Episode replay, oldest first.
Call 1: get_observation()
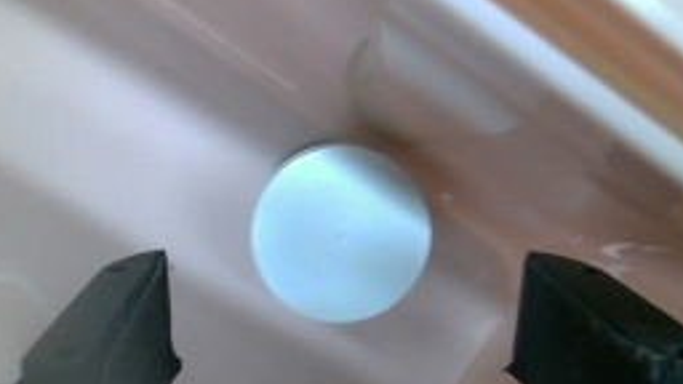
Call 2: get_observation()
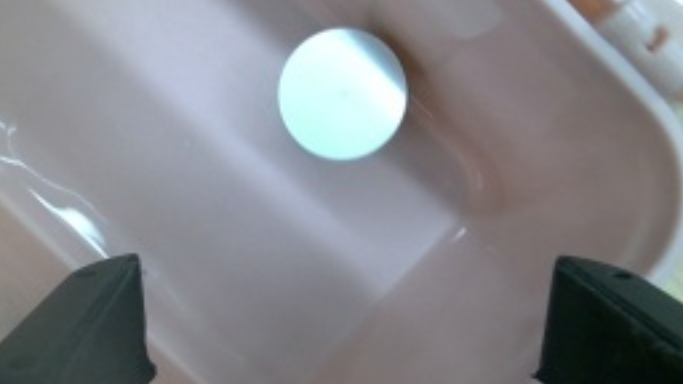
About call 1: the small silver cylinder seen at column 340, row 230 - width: 4.0 cm.
